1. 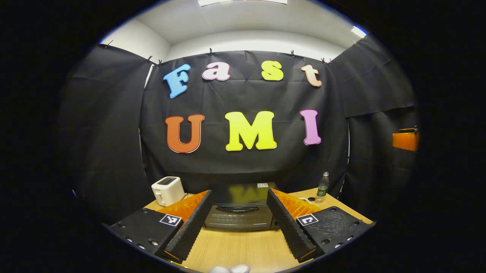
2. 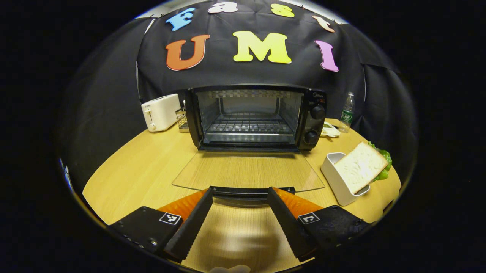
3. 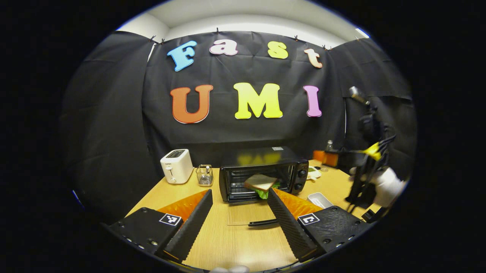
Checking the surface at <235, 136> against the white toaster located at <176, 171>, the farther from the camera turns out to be the surface at <235, 136>.
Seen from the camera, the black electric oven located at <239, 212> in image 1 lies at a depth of 0.307 m.
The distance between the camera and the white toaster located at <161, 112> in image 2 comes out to 0.403 m.
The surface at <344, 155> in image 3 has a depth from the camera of 0.503 m.
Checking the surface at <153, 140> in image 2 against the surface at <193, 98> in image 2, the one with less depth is the surface at <193, 98> in image 2.
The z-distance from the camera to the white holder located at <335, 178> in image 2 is 0.168 m.
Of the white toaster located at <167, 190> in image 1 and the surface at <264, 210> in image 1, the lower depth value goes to the surface at <264, 210> in image 1.
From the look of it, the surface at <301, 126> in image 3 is 0.784 m from the camera.
